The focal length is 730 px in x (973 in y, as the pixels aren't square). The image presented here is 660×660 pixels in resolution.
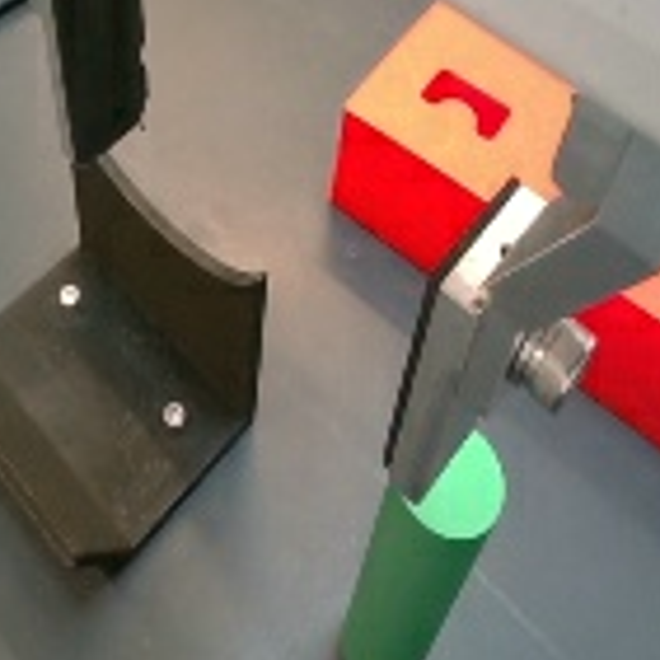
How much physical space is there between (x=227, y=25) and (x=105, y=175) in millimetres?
196

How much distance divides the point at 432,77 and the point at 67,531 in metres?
0.26

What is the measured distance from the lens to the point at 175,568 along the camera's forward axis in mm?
298

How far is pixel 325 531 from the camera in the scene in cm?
31.9

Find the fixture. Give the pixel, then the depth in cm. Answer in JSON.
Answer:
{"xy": [86, 381], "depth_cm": 32.9}

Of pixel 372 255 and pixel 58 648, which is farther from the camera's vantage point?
pixel 372 255

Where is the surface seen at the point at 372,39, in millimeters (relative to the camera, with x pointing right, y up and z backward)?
(26, 143, -503)

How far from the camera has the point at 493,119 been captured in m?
0.41

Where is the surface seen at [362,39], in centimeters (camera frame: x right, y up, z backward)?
(2.0, 14.3, -50.2)

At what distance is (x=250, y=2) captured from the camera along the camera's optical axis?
50.8cm

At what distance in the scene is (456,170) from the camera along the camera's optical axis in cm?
36.9

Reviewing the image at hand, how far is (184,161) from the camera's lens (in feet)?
1.39

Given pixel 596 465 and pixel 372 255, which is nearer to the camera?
pixel 596 465

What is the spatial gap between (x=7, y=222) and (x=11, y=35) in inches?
5.15

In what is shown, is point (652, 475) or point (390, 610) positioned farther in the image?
point (652, 475)

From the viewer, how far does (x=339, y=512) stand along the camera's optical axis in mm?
325

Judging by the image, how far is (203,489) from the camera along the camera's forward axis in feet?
1.05

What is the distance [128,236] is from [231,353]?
6.7 cm
